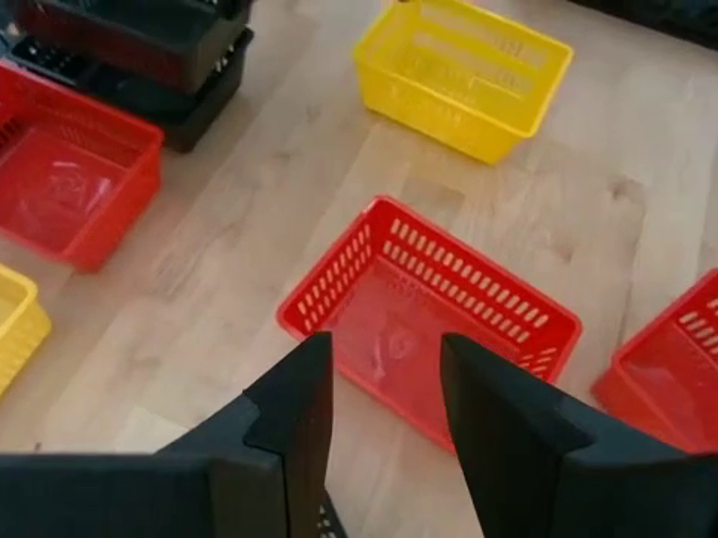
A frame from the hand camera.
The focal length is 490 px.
The point at (x=292, y=96) is less than 30 inches from camera, true? (Y/N)
=> Y.
distance from camera to the point at (x=569, y=416)?
=> Its depth is about 2.7 inches.
Work out how far the point at (x=552, y=29) is from the camera's viewpoint.
=> 19.3 inches or so.
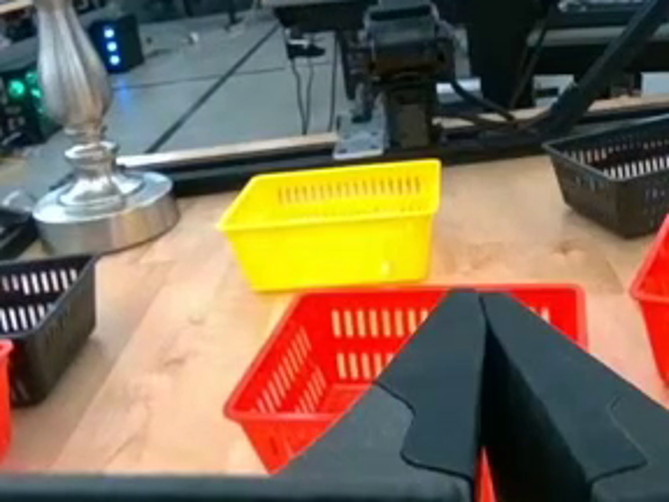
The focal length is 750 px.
The point at (x=500, y=91) is less than 63 inches from camera, true? (Y/N)
=> Y.
distance from camera to the point at (x=184, y=89)?
=> Its depth is about 198.8 inches.
Work out how far the point at (x=147, y=428) is from the camera's viewpoint.
=> 16.6 inches or so.
